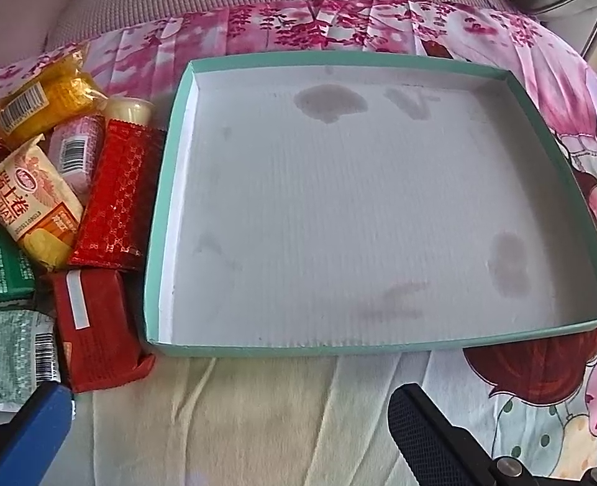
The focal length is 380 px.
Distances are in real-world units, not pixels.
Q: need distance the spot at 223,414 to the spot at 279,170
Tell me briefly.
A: 6.3 inches
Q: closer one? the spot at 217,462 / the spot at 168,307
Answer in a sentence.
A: That's the spot at 217,462.
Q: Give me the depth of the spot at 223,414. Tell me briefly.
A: Close to 7.2 inches.
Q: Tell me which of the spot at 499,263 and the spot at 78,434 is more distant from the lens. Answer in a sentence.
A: The more distant is the spot at 499,263.
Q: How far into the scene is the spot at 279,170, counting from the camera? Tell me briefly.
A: 10.2 inches from the camera.
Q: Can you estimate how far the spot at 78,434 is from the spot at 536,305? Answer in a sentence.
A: I get 11.5 inches.
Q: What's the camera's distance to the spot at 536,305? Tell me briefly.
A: 8.4 inches, roughly.
